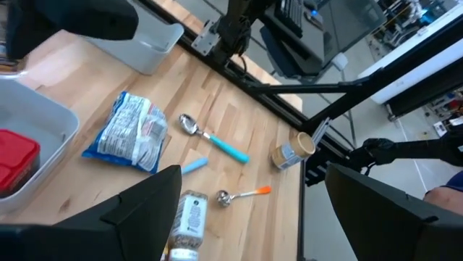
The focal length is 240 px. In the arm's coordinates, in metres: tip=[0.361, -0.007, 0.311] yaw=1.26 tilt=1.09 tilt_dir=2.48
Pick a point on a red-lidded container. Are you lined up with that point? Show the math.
Red-lidded container: at (19, 148)
Spot straight below the gripper: (114, 260)
Gap right in the image ≈ -0.144 m
Gap up in the image ≈ 0.090 m
Image right, in the arm's axes = (cos(yaw), sin(yaw)) = (cos(1.26), sin(1.26)) = (0.306, 0.952)
Image up, in the arm's axes = (-sin(yaw), cos(yaw)) = (-0.952, 0.306)
Move = gap right × image right + gap up × image up = -0.144 × (0.306, 0.952) + 0.090 × (-0.952, 0.306) = (-0.130, -0.110) m
Goal = tip + move = (0.361, -0.007) + (-0.130, -0.110) = (0.231, -0.117) m
Length of the move = √((-0.130)² + (-0.110)²) = 0.170 m
Lined up (within 0.02 m)? 0.170 ≥ 0.02, so no
